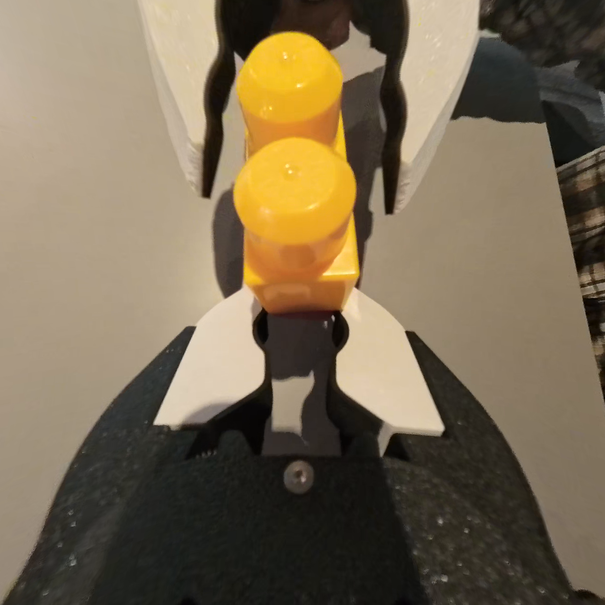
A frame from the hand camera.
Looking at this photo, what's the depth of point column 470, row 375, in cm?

The depth is 18.2 cm.

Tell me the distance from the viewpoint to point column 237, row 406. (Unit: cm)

6.6 cm or so.

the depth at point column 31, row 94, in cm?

That's 18.3 cm.

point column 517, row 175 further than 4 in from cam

yep

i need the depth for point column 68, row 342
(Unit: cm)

Roughly 14.9 cm.

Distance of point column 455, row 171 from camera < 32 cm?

yep

